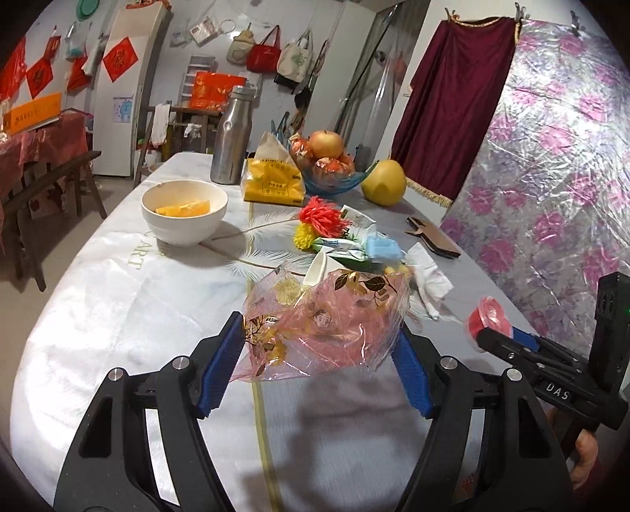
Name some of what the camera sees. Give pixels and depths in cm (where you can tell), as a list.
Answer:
- dark red curtain (452,98): 76.0 cm
- tall white fridge (125,98)

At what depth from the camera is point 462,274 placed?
0.442 meters

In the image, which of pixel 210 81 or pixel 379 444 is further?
pixel 210 81

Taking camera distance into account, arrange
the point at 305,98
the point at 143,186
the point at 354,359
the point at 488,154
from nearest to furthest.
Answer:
the point at 354,359 < the point at 143,186 < the point at 488,154 < the point at 305,98

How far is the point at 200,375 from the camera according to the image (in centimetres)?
7.0

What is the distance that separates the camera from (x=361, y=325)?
10.7 cm

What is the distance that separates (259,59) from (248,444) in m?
2.413

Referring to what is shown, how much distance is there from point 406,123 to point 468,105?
37.4 centimetres

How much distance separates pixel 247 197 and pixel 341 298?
36.2cm

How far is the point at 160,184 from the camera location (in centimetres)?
27.1

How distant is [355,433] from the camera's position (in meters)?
0.151

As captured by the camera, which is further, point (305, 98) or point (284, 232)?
point (305, 98)

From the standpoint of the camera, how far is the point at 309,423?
15.2 cm

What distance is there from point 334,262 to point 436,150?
35.80 inches

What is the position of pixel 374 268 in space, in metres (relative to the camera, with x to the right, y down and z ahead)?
(0.082, 0.022, 0.336)

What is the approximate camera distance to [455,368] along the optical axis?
0.069 meters

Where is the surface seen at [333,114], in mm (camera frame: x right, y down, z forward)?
(175, -1382, 2119)

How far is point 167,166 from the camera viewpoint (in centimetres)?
48.3
